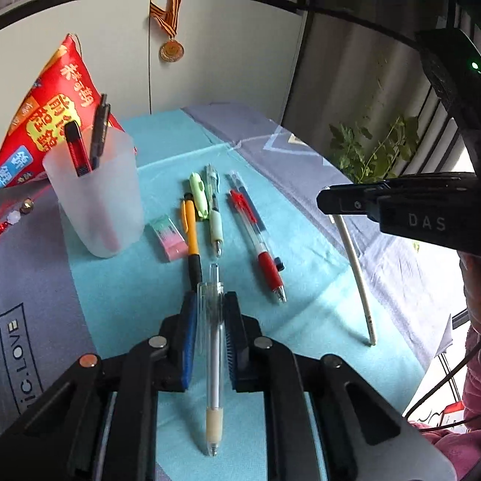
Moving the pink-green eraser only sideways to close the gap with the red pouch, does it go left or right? left
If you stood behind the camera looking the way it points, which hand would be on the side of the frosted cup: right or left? left
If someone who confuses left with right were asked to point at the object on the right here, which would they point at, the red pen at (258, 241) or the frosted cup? the frosted cup
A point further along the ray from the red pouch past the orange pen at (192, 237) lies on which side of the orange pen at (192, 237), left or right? right
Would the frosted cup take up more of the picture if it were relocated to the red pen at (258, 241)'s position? no
